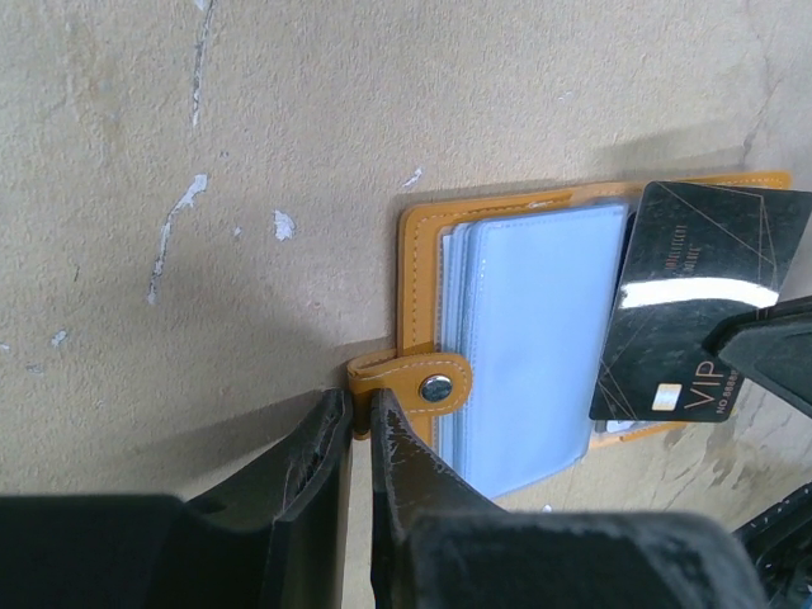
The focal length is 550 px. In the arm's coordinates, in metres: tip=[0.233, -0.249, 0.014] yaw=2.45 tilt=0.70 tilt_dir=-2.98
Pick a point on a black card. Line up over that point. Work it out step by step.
Black card: pixel (716, 234)
Where the gripper would land: (350, 391)
Offset right in the image ~ 0.115 m
Offset up in the image ~ 0.040 m
Image right, in the arm's axes = (cos(yaw), sin(yaw)) = (cos(2.45), sin(2.45)) = (-0.770, 0.638)
Image up, in the arm's axes = (-sin(yaw), cos(yaw)) = (-0.638, -0.770)
Move = offset right * image right + offset up * image up = 0.115 * (-0.770, 0.638) + 0.040 * (-0.638, -0.770) = (-0.114, 0.043) m
Target = tip + move = (0.233, -0.249) + (-0.114, 0.043) = (0.119, -0.206) m
Distance to move = sqrt((-0.114)**2 + 0.043**2) = 0.122 m
Lined up already (within 0.02 m)? 0.122 >= 0.02, so no
